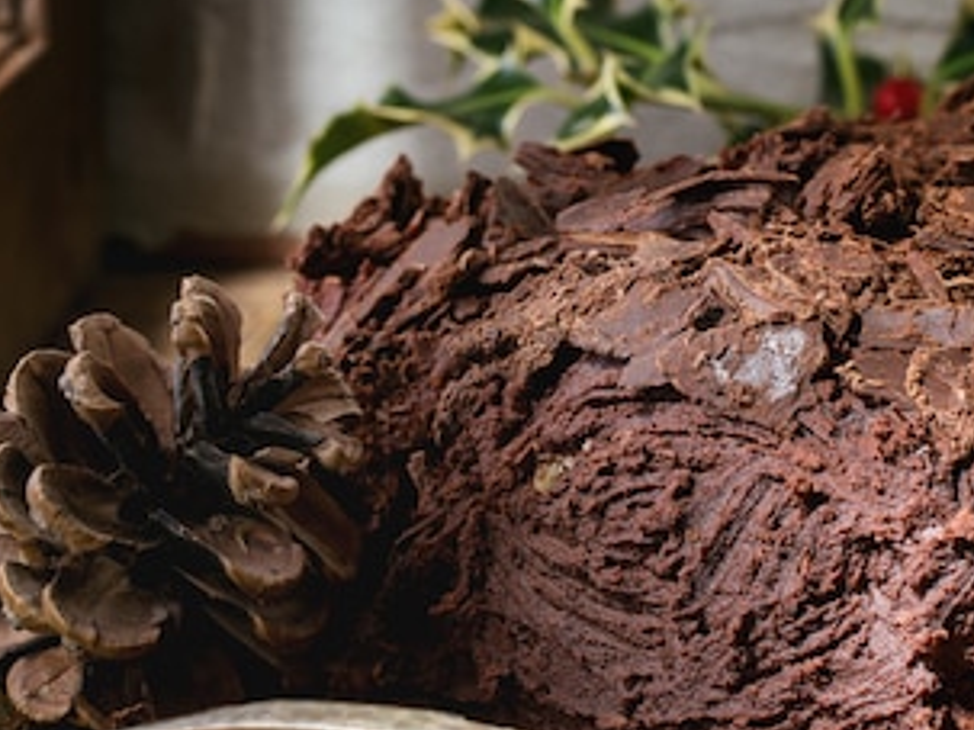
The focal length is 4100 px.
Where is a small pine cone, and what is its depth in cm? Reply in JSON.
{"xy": [155, 516], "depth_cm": 60.2}
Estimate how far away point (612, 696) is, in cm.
59.9
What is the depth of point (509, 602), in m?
0.610
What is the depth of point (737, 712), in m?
0.591
